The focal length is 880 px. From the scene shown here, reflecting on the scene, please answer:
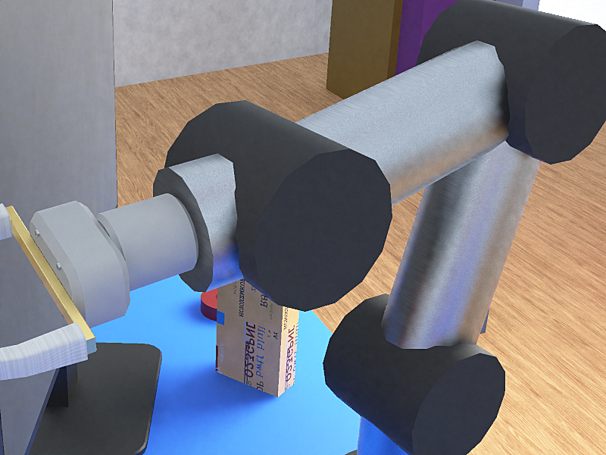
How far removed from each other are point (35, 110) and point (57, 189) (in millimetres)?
117

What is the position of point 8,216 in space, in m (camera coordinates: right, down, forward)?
(-0.184, -0.007, 0.551)

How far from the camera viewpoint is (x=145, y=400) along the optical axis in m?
0.981

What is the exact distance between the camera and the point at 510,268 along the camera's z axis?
9.396 feet

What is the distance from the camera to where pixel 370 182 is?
56.5cm

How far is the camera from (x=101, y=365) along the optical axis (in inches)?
40.92

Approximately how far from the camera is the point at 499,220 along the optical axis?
708 mm

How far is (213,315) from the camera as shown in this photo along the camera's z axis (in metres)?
1.169

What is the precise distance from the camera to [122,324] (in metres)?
1.148

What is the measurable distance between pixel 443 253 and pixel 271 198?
23.9cm

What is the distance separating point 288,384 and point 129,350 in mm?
201

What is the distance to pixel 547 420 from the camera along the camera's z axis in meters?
2.105

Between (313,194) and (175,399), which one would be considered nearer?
(313,194)

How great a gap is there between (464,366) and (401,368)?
5.2 centimetres

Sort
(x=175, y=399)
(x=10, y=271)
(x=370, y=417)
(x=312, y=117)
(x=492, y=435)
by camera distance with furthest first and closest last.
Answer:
(x=492, y=435) → (x=175, y=399) → (x=370, y=417) → (x=10, y=271) → (x=312, y=117)

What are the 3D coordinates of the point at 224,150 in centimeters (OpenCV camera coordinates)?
(-5.0, -4.9, 56.8)

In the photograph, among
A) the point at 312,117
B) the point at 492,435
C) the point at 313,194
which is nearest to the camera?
the point at 313,194

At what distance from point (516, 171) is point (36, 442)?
0.553m

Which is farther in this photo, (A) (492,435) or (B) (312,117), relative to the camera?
(A) (492,435)

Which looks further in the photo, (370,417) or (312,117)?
(370,417)

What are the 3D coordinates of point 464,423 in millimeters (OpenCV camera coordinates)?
(137, 166, 750)

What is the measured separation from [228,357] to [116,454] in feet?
0.637

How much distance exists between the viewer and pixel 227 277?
55.7 cm
